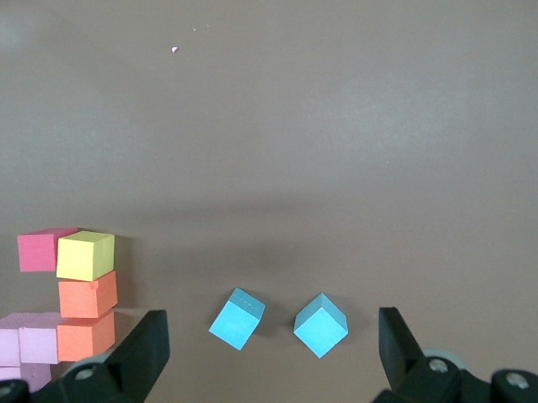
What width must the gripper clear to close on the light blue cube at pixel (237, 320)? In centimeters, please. approx. 5.9 centimeters
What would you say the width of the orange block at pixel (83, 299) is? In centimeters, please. approx. 5.8 centimeters
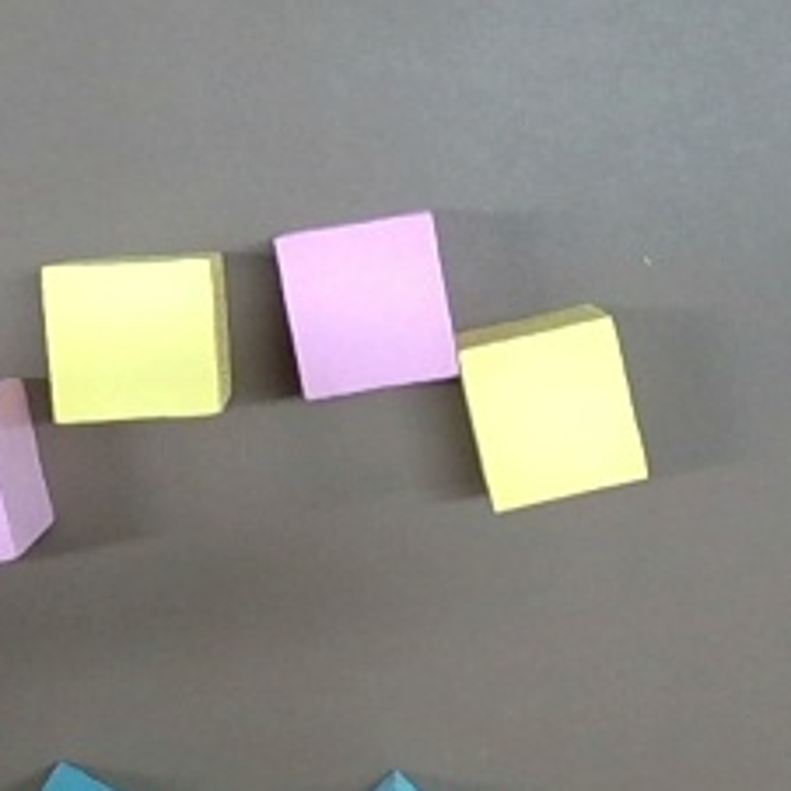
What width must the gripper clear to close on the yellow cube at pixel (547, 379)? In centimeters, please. approx. 5.8 centimeters
